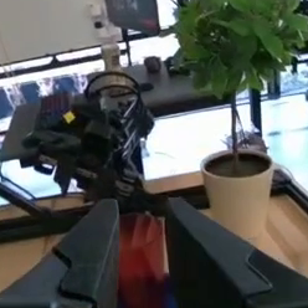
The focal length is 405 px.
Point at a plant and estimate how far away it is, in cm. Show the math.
Location: (238, 40)
Opposite edges: (176, 22), (273, 78)
Size in the image = √((273 − 176)² + (78 − 22)²) = 112 px
True size ≈ 17.6 cm
Distance from the camera = focal length × true size / size in the image = 405 × 17.6 / 112 = 63.6 cm
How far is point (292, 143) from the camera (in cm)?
319.0
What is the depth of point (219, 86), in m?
0.628
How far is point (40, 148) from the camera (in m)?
0.709
